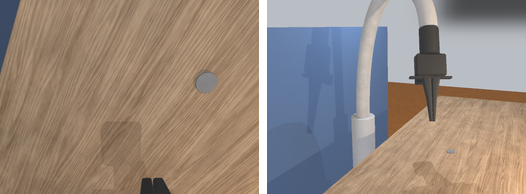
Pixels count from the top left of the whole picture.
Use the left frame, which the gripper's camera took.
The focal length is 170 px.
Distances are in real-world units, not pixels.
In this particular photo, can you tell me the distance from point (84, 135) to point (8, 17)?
62.1cm

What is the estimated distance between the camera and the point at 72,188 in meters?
0.27

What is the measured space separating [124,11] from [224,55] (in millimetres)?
114

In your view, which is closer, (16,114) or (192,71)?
(192,71)

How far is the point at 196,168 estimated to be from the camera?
240 millimetres

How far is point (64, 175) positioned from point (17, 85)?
0.15 meters

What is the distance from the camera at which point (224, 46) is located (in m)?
0.18

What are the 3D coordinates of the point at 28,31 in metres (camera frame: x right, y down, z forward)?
(-0.107, -0.070, 0.181)

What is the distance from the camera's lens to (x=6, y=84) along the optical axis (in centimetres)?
20.5

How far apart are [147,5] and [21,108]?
0.19m

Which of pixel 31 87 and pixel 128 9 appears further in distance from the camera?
pixel 31 87

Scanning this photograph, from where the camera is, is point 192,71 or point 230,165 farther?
point 230,165

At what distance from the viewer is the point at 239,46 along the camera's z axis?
0.580ft

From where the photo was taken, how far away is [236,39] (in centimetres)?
17.5

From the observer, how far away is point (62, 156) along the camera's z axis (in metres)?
0.24

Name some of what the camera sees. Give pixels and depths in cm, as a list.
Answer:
- coin (206, 82): 19.1 cm

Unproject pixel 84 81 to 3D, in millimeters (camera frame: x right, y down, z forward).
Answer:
(-53, -18, 199)

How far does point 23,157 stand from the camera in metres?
0.25
